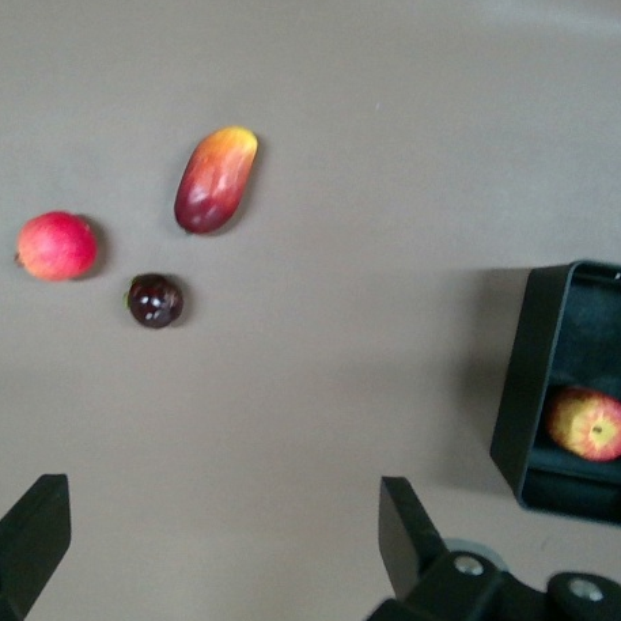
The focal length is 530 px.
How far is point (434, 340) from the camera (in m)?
0.585
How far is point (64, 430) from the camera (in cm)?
63.0
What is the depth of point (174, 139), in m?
0.585
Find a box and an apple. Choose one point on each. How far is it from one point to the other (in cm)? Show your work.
Box: pixel (525, 379), depth ≈ 52.8 cm
Apple: pixel (590, 424), depth ≈ 51.5 cm
Offset in the image plane ≈ 7.3 cm
Depth offset = 52.8 - 51.5 = 1.3 cm
Straight-line distance = √(offset in the image plane² + depth offset²) = √(7.3² + 1.3²) = 7.4 cm
